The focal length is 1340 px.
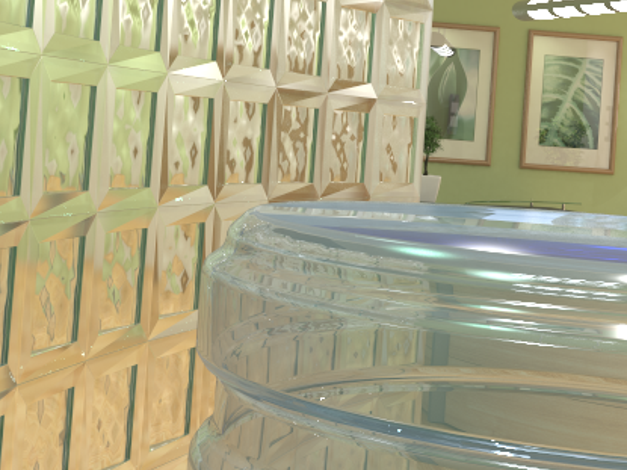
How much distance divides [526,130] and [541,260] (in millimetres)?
9296

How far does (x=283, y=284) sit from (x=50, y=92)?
1285 mm

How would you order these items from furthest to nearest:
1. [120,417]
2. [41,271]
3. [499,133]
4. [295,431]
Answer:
[499,133] > [120,417] > [41,271] > [295,431]

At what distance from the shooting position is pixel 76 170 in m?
1.75

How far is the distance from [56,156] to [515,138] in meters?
8.08

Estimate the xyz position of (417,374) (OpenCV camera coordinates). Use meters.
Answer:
(0.03, 0.04, 0.39)

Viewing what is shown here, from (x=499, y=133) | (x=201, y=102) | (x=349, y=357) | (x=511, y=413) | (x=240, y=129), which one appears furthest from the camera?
(x=499, y=133)

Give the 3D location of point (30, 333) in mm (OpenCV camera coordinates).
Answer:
(-346, 119, 1666)

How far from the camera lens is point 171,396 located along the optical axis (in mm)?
2128

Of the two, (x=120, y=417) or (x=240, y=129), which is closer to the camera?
(x=120, y=417)

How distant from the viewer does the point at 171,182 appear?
6.74 ft

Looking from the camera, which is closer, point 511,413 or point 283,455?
point 511,413

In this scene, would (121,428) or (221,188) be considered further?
(221,188)

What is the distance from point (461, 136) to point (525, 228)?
9096 millimetres

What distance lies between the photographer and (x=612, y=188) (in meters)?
9.65

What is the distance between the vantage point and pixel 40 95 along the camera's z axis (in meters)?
1.62

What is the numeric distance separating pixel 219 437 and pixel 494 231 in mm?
121

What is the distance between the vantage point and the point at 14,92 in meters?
1.56

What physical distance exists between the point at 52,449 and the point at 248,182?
682 millimetres

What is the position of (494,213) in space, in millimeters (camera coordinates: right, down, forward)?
(79, -9, 587)

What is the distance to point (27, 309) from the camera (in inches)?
65.1

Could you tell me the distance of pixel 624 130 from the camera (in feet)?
31.6

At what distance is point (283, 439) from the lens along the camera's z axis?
44 centimetres
